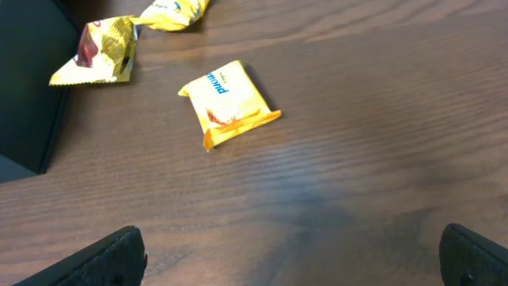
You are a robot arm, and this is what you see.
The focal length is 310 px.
In the camera image, which side of the yellow Le-mond packet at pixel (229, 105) is the gripper on: left or right? Answer: right
Is the yellow snack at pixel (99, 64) to the left of the tool center point of the end effector? True or false? Answer: True.
